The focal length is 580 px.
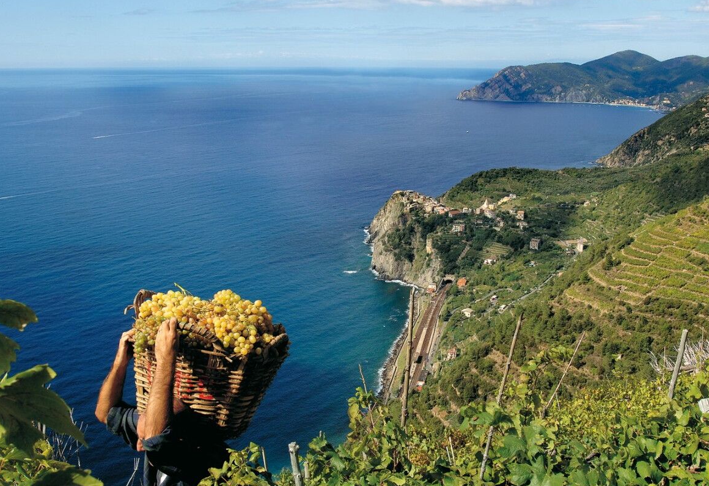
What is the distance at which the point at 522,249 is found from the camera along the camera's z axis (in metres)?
51.1

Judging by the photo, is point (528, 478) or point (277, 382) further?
point (277, 382)

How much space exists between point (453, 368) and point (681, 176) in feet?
123

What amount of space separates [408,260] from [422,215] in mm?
5585

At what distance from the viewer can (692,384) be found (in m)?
4.19

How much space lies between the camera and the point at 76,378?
1261 inches

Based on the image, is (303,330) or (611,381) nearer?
(611,381)

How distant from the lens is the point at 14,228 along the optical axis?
5155cm

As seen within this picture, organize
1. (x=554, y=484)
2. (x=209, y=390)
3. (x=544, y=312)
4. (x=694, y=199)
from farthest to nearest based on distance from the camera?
1. (x=694, y=199)
2. (x=544, y=312)
3. (x=209, y=390)
4. (x=554, y=484)

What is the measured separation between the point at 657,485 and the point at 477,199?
64941 mm

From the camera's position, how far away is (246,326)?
2.53 m

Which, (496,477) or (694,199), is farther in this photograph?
(694,199)

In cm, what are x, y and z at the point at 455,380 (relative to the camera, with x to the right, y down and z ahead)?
(504, 686, 2882)

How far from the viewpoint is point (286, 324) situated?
4167 centimetres

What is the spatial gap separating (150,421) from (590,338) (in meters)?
25.4

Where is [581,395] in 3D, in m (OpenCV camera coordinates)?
(5.75, 3.87, 14.45)

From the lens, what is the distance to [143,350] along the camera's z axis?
2.54 m

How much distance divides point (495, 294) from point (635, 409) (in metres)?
38.0

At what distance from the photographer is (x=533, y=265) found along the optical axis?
153ft

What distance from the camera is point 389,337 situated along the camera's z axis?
42.4m

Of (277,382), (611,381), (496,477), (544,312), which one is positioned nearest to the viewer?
(496,477)

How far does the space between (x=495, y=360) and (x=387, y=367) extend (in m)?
10.4

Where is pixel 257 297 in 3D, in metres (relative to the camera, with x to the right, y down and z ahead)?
(-6.88, 3.89, 41.97)
